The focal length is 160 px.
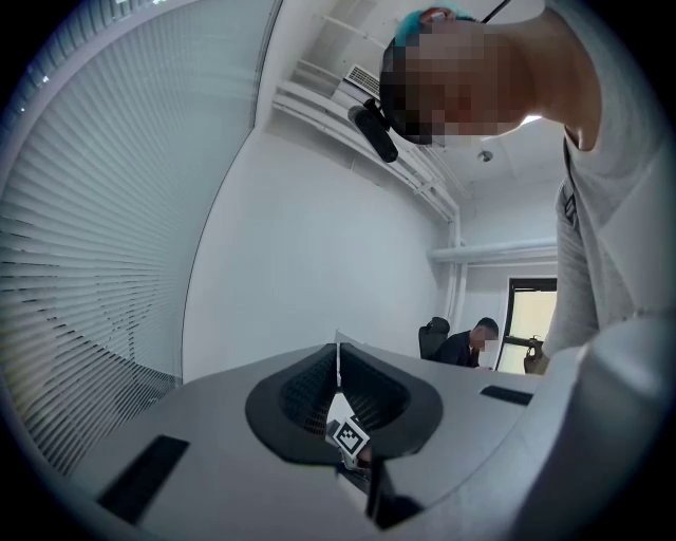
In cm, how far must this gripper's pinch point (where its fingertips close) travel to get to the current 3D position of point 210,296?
131.5

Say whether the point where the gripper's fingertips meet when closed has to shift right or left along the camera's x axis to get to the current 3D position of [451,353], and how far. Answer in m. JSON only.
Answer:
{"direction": "right", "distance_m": 0.923}

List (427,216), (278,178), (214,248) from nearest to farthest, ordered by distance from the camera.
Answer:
(214,248) < (278,178) < (427,216)

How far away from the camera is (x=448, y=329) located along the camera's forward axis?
1368 millimetres

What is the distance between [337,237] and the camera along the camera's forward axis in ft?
5.156

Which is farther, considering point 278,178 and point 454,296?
point 454,296

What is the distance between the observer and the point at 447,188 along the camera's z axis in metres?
2.074

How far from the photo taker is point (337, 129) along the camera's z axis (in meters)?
1.235

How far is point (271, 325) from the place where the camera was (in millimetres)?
1238

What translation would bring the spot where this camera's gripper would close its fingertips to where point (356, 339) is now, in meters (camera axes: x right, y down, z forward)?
(0.187, 0.708, 1.521)

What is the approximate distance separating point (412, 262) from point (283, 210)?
1760 millimetres

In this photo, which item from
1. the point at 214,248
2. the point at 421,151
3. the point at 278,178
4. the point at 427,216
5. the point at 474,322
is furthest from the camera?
the point at 427,216

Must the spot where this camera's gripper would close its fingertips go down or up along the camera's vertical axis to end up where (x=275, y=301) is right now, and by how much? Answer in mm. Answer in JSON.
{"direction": "down", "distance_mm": 218}

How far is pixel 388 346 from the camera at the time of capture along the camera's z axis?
6.060 ft

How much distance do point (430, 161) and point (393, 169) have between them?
23.35 inches

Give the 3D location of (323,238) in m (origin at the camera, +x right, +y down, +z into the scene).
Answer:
(-0.141, -0.297, 1.503)

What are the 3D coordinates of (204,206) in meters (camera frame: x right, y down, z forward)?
(-0.821, -0.385, 0.771)

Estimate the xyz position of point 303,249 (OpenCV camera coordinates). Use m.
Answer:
(-0.311, -0.174, 1.403)

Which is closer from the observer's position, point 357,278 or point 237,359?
point 237,359

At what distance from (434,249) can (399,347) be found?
1540mm

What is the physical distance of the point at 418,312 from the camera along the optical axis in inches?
84.58

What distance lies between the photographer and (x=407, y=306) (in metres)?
2.024

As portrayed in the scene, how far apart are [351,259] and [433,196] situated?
4.938 feet

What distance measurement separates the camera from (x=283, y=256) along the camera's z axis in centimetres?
131.5

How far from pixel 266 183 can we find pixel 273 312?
1.129 metres

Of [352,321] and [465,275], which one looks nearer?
[352,321]

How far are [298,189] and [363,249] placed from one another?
0.911 meters
